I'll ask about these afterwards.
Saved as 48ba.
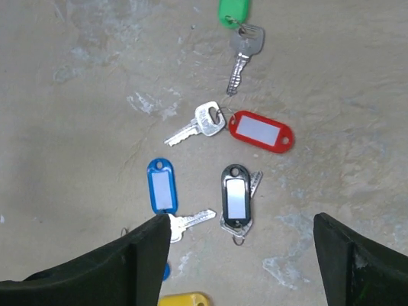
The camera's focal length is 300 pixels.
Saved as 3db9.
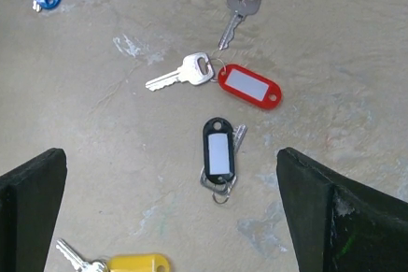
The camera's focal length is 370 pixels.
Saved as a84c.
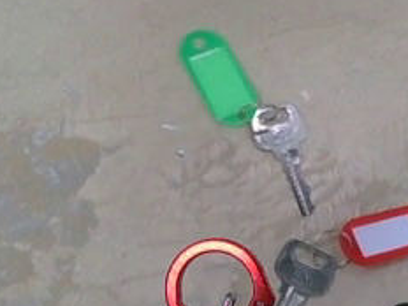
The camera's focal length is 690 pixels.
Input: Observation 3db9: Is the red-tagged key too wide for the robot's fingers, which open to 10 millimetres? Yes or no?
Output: yes
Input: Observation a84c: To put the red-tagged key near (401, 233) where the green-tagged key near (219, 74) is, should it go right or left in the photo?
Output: left
